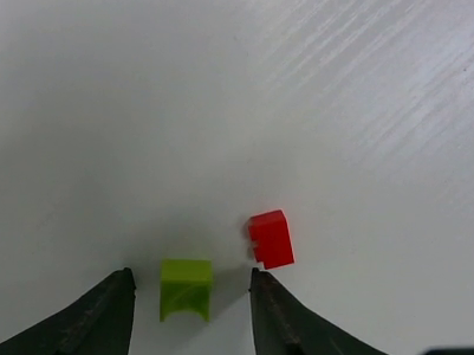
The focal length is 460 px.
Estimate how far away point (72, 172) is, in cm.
13.5
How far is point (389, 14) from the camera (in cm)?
12.3
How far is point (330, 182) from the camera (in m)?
0.142
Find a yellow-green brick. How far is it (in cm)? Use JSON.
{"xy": [187, 281], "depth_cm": 14.4}
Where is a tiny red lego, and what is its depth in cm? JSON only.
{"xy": [268, 228], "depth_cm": 14.3}
